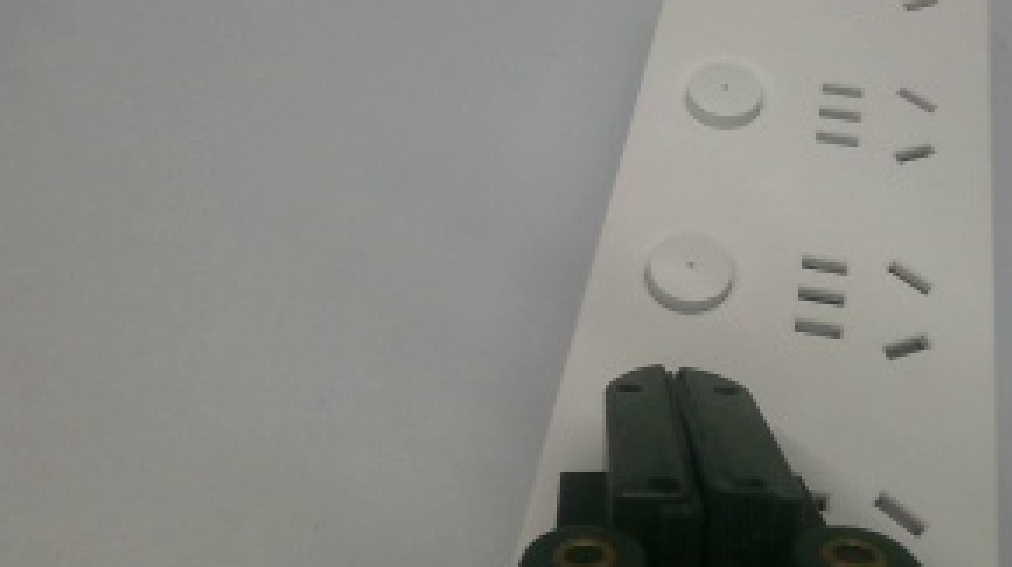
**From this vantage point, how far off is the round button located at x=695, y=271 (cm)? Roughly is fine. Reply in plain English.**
The round button located at x=695, y=271 is at a depth of 13 cm.

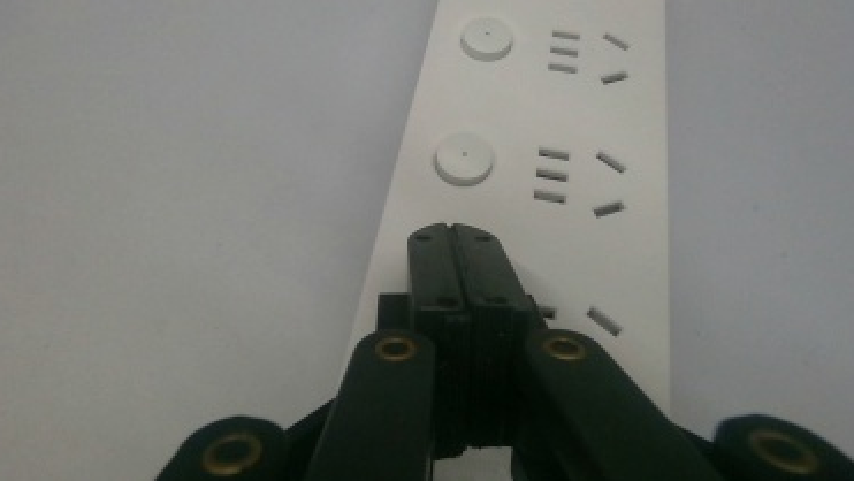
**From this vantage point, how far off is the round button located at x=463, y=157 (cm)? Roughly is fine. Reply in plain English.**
The round button located at x=463, y=157 is at a depth of 13 cm.

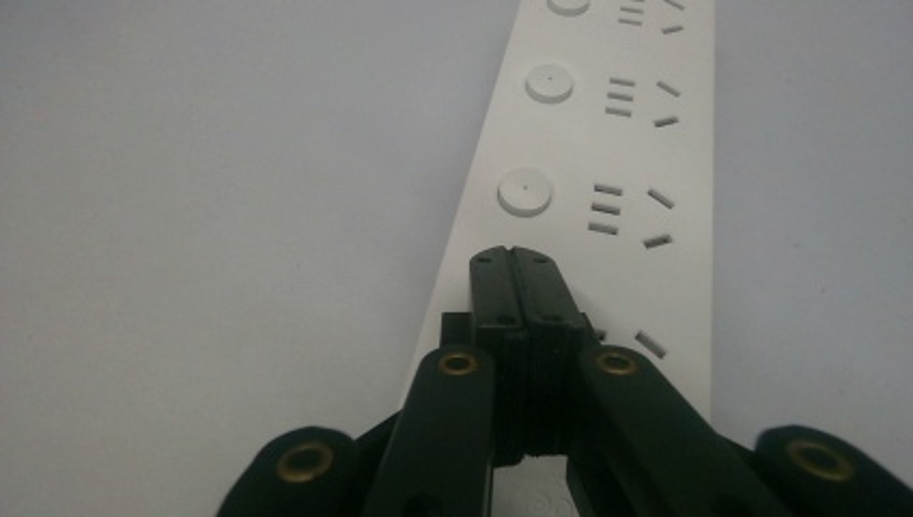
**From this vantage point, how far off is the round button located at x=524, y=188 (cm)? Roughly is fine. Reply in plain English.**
The round button located at x=524, y=188 is at a depth of 13 cm.

